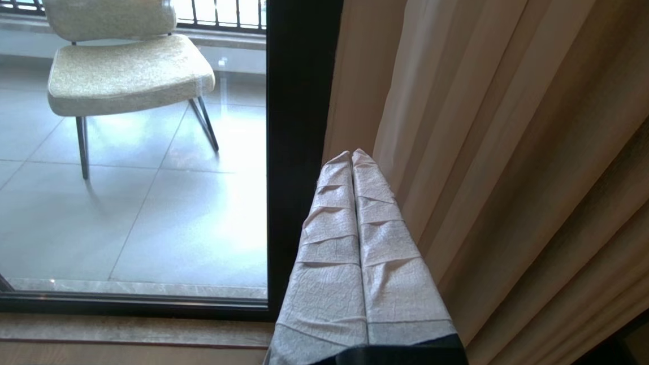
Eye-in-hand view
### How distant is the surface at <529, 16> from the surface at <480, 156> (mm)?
157

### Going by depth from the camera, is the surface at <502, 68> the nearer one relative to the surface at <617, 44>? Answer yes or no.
No.

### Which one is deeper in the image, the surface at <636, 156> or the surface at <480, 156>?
surface at <480, 156>

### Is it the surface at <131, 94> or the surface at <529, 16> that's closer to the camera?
surface at <529, 16>

